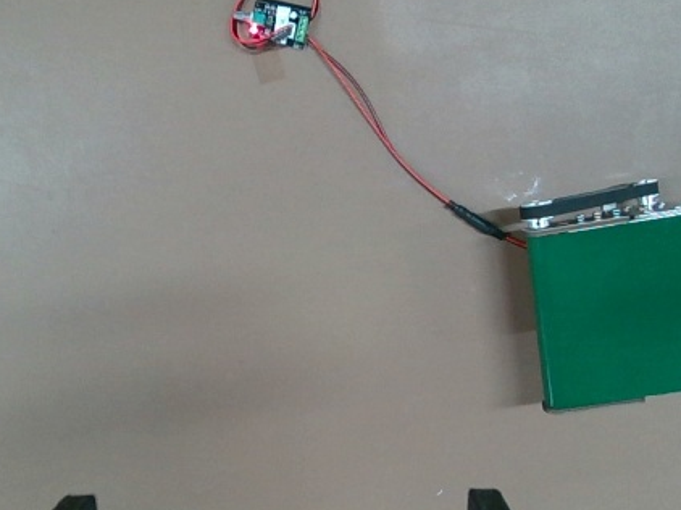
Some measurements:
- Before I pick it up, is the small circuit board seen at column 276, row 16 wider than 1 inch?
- yes
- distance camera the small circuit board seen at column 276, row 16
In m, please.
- around 0.529 metres
